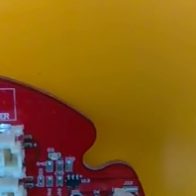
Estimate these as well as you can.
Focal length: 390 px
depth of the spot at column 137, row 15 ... 9.4 cm
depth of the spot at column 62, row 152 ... 8.8 cm
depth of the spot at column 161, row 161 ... 10.5 cm
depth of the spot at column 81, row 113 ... 9.6 cm
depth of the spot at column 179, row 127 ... 10.3 cm
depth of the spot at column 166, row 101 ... 10.1 cm
